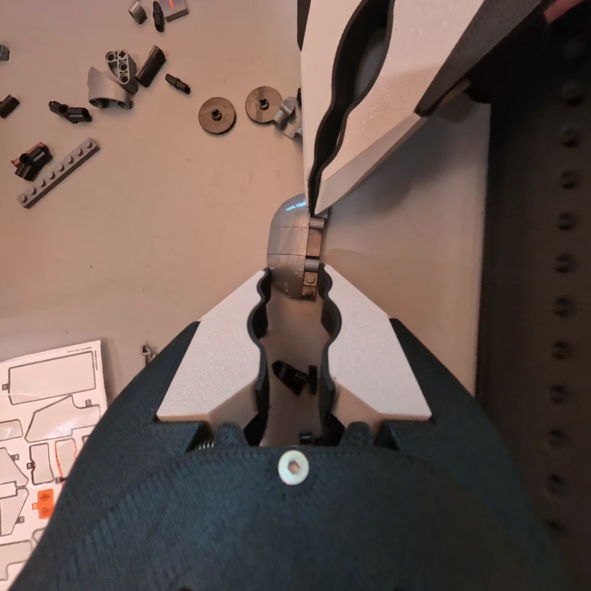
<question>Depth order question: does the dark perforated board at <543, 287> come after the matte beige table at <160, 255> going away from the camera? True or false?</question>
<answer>false</answer>
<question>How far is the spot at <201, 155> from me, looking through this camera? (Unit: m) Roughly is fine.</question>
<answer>0.16</answer>
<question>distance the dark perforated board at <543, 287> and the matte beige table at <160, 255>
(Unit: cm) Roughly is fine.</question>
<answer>22</answer>
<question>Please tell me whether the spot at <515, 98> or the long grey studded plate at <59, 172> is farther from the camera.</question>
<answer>long grey studded plate at <59, 172></answer>
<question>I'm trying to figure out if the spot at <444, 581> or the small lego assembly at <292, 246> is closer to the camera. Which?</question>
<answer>spot at <444, 581></answer>
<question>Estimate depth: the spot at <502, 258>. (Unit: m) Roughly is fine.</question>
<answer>0.14</answer>
